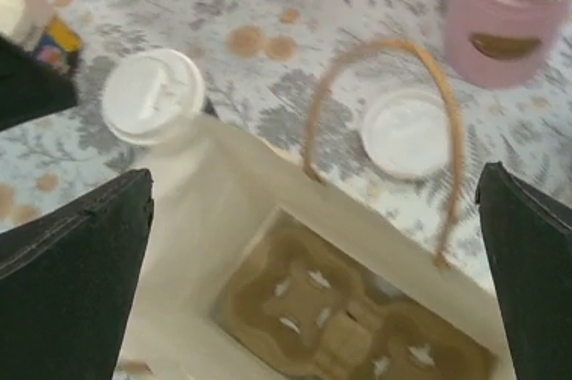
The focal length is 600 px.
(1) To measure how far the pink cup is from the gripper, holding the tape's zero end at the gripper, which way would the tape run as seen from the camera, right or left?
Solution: right
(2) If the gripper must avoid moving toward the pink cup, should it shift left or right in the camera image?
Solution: left
